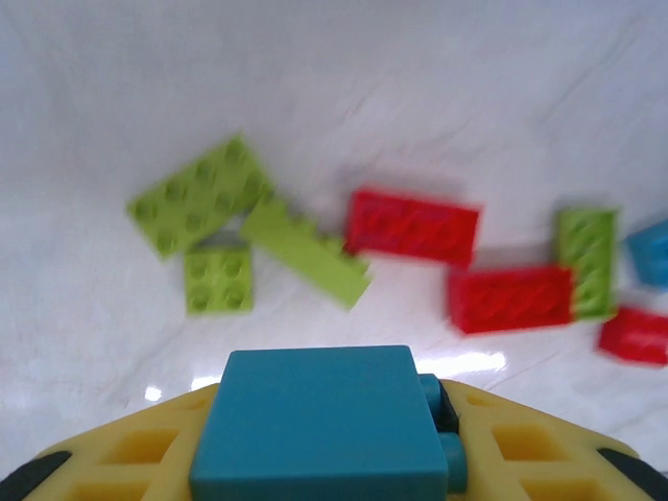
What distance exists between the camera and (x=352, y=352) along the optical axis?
8.5cm

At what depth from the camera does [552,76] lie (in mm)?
225

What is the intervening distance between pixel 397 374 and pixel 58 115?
0.674 feet

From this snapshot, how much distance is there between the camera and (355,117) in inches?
8.41

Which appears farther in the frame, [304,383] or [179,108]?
[179,108]

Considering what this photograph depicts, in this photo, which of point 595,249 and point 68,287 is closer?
point 68,287

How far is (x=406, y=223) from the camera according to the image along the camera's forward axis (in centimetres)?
20.2

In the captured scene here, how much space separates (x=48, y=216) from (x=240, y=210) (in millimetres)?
97

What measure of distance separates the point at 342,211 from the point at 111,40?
0.140 metres

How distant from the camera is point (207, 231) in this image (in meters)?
0.192

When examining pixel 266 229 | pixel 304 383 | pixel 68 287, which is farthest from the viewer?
pixel 68 287

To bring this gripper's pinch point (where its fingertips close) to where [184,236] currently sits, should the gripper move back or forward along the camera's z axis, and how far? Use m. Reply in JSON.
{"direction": "forward", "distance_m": 0.097}

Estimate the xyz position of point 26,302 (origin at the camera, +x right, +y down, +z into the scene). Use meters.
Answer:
(-0.151, 0.025, 0.203)

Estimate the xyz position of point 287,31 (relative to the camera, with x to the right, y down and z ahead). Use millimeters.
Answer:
(-20, -111, 205)

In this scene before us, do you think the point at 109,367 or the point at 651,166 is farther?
the point at 651,166

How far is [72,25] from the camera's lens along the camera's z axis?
0.192 meters

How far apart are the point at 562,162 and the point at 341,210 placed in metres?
0.130

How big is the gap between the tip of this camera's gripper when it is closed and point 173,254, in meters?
0.126

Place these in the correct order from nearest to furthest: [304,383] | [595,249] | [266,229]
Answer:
[304,383] → [266,229] → [595,249]

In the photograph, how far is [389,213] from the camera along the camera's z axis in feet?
0.660

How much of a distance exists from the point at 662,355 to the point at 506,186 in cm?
13.3

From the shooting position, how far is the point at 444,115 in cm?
21.9

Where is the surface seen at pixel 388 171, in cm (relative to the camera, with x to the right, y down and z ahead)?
(3.2, -4.3, 21.9)

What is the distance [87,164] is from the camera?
0.654 ft

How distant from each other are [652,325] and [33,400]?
338 millimetres

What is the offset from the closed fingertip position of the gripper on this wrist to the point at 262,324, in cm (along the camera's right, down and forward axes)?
(-3.6, 0.3, 12.6)

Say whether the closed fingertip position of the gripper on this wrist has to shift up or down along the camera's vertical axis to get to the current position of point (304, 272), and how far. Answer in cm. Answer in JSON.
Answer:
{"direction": "up", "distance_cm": 2.6}
